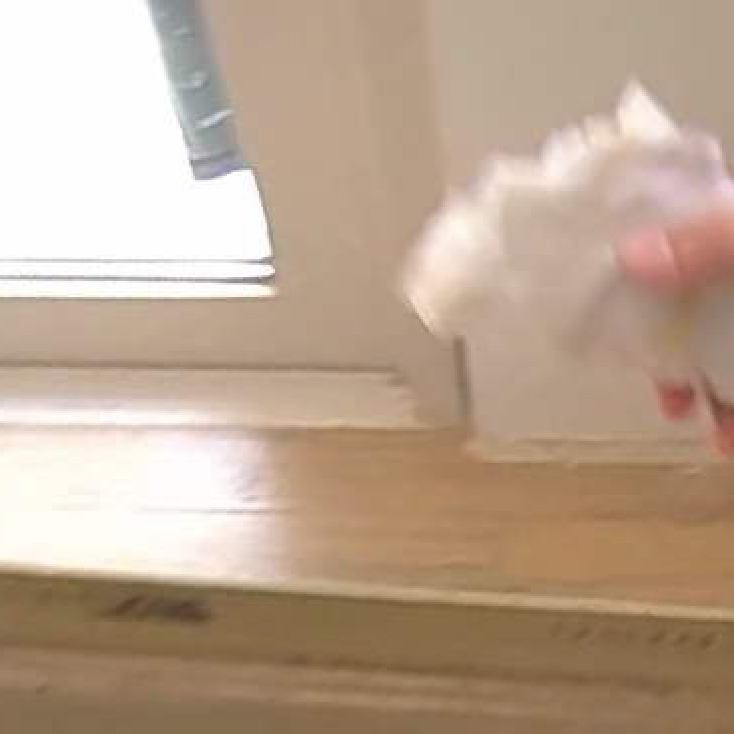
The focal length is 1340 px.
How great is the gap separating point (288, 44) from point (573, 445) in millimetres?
363

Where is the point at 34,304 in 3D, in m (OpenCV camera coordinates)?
(-0.253, -0.049, 1.064)

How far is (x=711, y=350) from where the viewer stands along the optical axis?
38.7cm

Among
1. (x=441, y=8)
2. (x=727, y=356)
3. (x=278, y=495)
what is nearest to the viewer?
(x=727, y=356)

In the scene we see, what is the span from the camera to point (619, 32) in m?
1.007

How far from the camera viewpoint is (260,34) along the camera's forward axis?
3.072 ft

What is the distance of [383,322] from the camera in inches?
42.52

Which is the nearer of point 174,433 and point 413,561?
point 413,561

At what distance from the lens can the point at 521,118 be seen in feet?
3.385

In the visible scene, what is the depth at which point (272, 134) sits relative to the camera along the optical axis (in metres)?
0.986

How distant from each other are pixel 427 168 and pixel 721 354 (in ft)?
2.183

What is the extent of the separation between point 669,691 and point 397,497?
599 mm

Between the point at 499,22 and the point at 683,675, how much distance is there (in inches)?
25.39

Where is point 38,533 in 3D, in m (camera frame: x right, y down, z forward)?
(-0.238, 0.121, 1.021)

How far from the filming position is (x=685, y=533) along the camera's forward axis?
97.4 cm

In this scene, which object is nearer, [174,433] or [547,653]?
[547,653]

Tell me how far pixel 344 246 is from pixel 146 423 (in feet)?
0.684

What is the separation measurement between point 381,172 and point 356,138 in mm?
39

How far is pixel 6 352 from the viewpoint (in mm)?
1104

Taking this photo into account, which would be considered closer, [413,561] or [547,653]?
[547,653]

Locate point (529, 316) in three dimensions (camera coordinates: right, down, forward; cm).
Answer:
(4.9, -1.5, 40.2)

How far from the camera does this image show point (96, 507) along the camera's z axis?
103.2 centimetres

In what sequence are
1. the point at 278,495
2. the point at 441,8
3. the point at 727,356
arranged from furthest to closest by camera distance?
1. the point at 278,495
2. the point at 441,8
3. the point at 727,356
